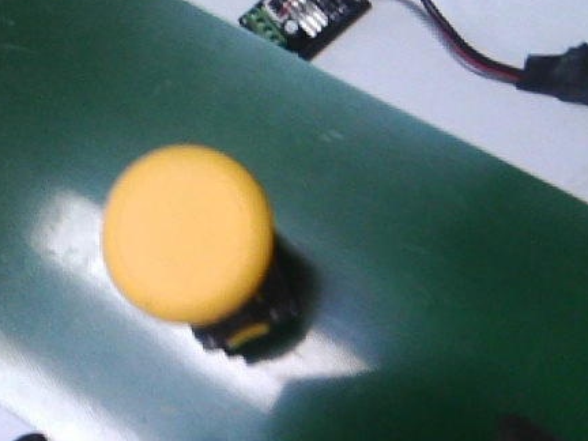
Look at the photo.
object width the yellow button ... 1.4 inches.
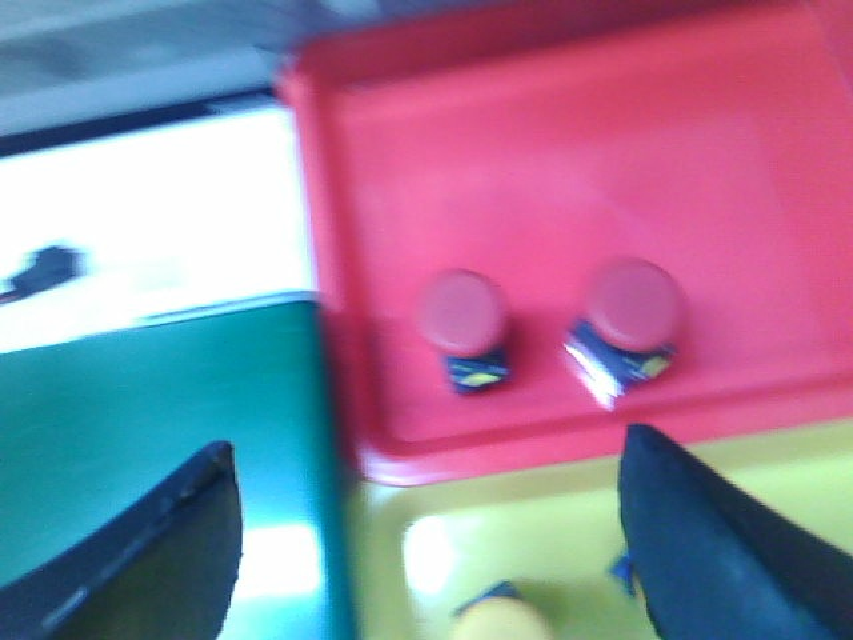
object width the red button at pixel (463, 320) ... 1.5 inches.
